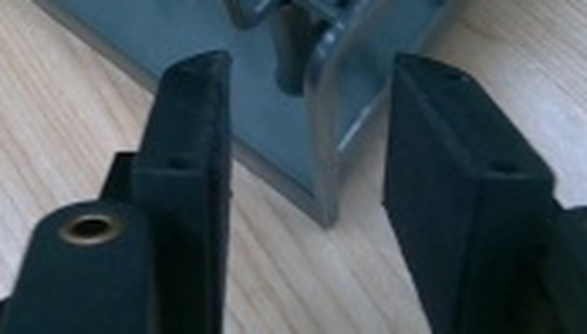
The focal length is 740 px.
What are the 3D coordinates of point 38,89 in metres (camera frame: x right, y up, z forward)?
(-0.063, 0.019, 0.177)

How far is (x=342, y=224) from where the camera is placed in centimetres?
15.3

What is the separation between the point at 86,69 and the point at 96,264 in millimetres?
123

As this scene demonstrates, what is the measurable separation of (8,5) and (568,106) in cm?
14.3

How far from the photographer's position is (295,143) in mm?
141

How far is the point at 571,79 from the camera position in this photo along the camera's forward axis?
163 mm

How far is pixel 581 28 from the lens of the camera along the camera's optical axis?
0.17 meters

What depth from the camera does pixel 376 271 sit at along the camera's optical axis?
0.15 m

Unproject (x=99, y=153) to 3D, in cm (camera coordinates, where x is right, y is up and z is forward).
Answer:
(-4.5, 0.3, 16.7)

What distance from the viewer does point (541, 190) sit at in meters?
0.07

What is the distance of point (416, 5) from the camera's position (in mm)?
133

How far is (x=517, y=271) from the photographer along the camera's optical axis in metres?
0.08

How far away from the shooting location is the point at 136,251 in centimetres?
6.7

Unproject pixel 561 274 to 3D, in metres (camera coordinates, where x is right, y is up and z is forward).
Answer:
(0.024, -0.010, 0.069)
